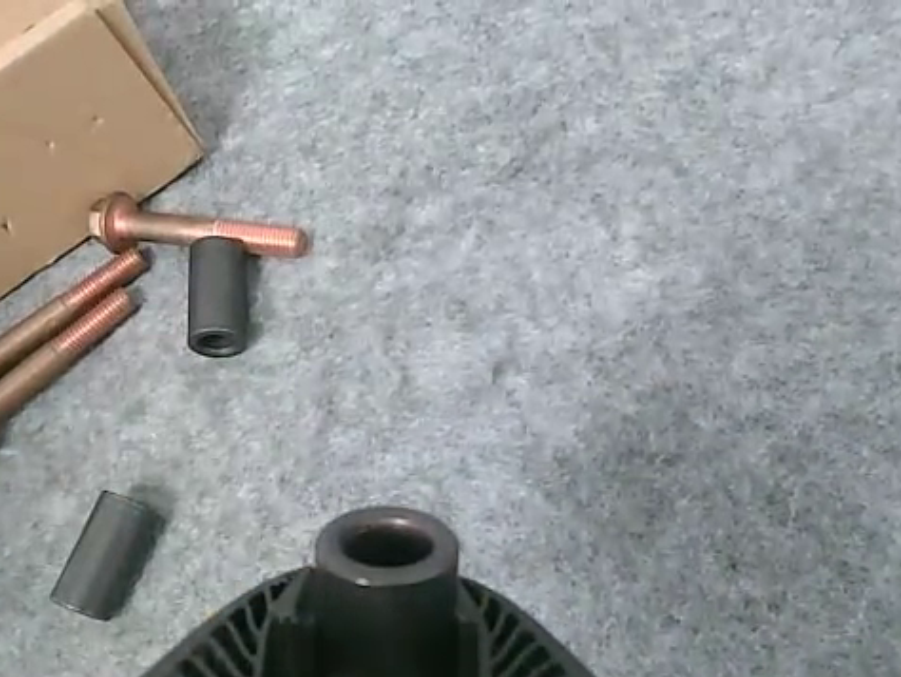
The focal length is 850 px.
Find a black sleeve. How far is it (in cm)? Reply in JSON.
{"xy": [383, 666], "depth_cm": 11.8}
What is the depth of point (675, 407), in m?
0.226
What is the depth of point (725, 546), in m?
0.211
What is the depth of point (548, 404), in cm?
23.6
